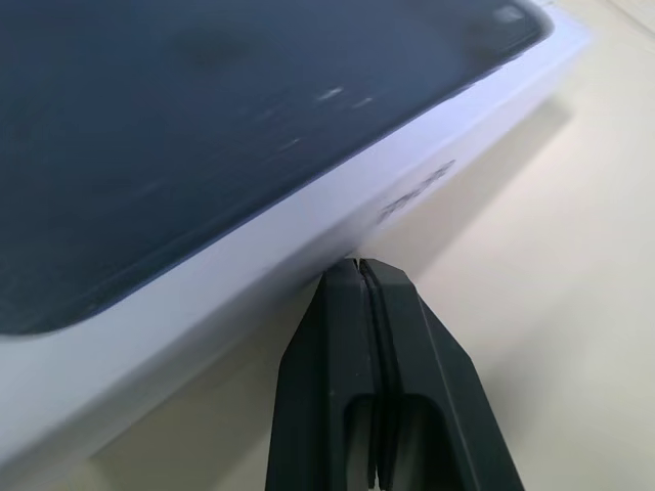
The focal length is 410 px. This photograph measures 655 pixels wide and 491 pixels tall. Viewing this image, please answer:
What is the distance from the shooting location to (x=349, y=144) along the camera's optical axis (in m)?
0.083

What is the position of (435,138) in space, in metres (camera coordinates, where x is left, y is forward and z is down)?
(-0.023, 0.083, -0.022)

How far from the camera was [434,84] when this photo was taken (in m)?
0.095

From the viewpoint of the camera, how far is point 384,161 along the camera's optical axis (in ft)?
0.255

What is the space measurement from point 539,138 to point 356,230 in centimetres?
10.7

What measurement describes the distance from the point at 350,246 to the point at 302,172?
0.019m

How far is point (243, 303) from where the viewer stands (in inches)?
2.71

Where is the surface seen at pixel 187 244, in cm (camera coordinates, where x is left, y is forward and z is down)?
(2.2, 6.7, 0.0)

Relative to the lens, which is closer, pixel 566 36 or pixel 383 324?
pixel 383 324

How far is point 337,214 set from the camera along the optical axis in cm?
7.2

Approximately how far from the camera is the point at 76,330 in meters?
0.062

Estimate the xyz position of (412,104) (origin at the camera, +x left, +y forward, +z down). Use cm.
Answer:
(-2.1, 9.2, -3.2)

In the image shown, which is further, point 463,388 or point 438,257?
point 438,257

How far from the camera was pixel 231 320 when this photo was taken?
7.0 cm

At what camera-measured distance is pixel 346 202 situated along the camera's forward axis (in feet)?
0.240

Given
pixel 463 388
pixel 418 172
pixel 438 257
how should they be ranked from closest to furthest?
1. pixel 463 388
2. pixel 418 172
3. pixel 438 257

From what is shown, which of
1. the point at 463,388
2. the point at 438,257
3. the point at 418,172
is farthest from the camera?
the point at 438,257

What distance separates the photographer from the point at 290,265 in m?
0.072

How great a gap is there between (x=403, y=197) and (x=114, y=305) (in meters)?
0.060

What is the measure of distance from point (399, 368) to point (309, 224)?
28 mm

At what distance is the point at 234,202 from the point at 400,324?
36 mm

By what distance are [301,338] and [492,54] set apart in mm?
89

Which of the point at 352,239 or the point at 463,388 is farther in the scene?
the point at 352,239
